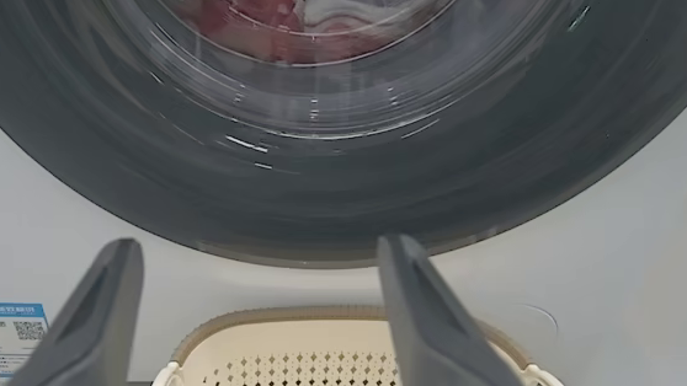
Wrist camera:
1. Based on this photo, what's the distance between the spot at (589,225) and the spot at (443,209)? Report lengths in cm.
approx. 14.4cm
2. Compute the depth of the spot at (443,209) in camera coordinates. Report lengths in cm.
approx. 38.3cm
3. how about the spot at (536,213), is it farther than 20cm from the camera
yes
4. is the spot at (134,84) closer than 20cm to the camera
no
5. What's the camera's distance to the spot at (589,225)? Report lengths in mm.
approx. 467mm
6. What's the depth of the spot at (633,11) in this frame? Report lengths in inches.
approx. 13.0in
